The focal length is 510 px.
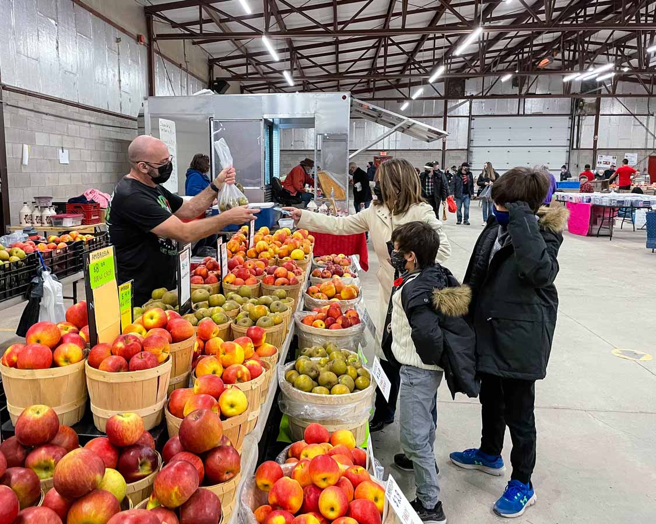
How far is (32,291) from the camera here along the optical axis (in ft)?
11.9

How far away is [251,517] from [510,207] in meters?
1.54

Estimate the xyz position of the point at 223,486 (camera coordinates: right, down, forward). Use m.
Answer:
(-0.25, 0.55, 1.24)

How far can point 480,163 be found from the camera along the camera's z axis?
80.6ft

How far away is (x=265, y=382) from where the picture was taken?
1845 mm

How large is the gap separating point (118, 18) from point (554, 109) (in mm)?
20541

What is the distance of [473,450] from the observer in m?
2.93

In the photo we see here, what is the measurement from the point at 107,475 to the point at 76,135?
8838 millimetres

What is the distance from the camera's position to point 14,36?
685 centimetres

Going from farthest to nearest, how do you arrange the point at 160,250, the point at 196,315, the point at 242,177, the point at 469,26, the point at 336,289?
1. the point at 469,26
2. the point at 242,177
3. the point at 336,289
4. the point at 160,250
5. the point at 196,315

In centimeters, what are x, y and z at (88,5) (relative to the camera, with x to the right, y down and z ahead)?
(-418, -449, 889)

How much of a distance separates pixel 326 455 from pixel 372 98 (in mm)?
23892

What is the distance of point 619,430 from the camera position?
330cm

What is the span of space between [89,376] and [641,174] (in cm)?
2413

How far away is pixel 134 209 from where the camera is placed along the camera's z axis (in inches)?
99.6

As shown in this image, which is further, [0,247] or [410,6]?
[410,6]

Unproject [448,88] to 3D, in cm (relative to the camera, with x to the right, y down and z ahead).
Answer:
(556, -806, 2356)

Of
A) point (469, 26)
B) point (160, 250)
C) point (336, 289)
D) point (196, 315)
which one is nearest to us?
point (196, 315)

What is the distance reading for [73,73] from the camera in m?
8.42

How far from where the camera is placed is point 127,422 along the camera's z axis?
1226 millimetres

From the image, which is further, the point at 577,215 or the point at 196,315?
the point at 577,215

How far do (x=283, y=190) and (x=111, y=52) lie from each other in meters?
4.38

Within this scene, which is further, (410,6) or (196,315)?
(410,6)
